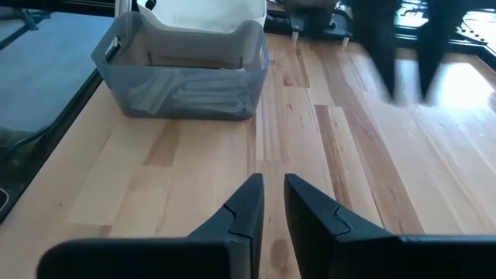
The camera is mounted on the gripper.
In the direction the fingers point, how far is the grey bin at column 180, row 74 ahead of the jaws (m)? 0.193 metres from the fingertips.
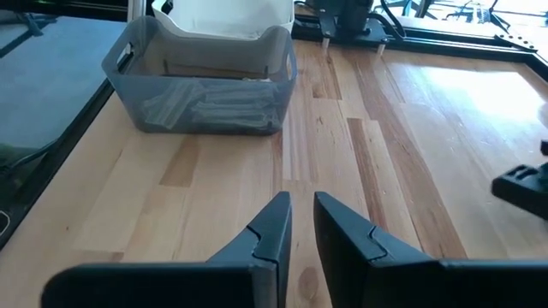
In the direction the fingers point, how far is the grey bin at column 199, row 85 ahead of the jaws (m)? 0.193 metres from the fingertips.
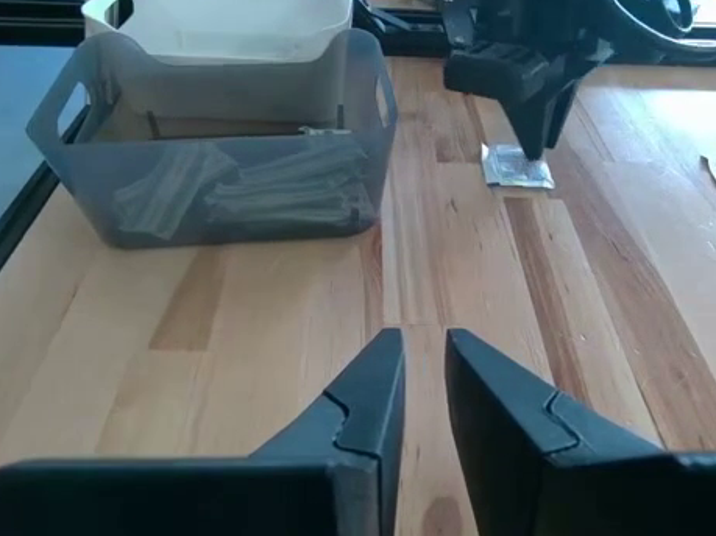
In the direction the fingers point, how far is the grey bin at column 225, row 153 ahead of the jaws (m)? 0.178 metres from the fingertips.
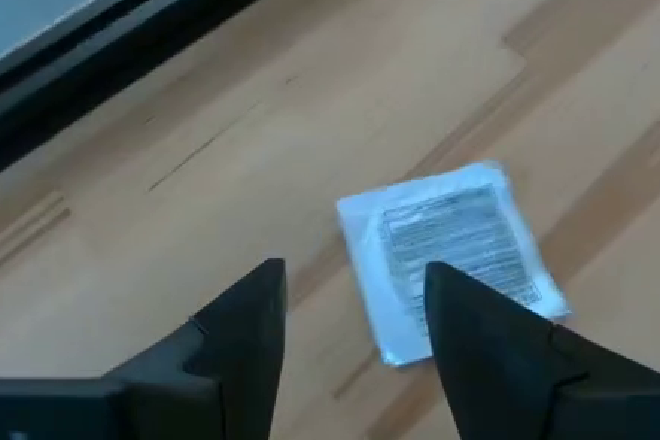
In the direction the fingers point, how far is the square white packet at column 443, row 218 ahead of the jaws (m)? 0.048 metres from the fingertips.
